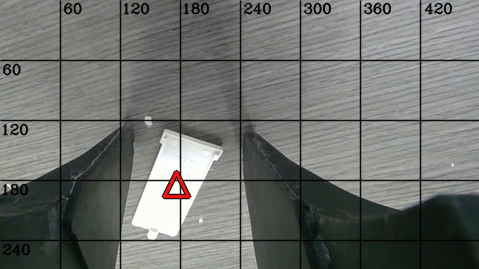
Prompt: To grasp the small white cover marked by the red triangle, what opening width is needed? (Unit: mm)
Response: 24

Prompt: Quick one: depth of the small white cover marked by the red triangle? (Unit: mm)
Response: 163

